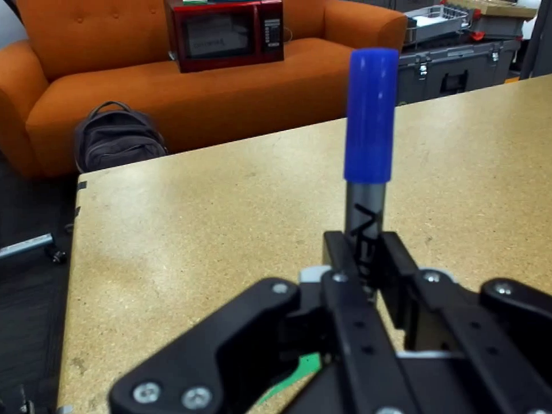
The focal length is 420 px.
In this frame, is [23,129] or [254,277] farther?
[23,129]

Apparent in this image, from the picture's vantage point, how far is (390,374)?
79 millimetres

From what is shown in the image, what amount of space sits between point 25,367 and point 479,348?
1298 mm

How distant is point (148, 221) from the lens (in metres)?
0.466

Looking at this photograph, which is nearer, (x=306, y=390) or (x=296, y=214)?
(x=306, y=390)

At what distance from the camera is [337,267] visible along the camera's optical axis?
133mm

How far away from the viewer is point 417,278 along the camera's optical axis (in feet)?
0.420

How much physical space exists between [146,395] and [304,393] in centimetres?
3.1

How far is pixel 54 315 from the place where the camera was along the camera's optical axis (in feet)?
4.103

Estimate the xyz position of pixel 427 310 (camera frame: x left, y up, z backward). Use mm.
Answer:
(-42, -29, -116)

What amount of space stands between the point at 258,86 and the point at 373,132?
161.2 centimetres

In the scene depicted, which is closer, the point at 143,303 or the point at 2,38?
the point at 143,303

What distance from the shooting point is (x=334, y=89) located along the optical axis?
1774 millimetres

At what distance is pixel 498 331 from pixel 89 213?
47.6 centimetres

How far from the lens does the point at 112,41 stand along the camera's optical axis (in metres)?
1.820

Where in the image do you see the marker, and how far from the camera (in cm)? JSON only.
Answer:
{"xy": [371, 123], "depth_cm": 14.3}

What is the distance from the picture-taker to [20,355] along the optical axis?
114.8cm

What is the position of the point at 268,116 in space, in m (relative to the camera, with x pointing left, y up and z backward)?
(0.029, 0.378, -1.762)
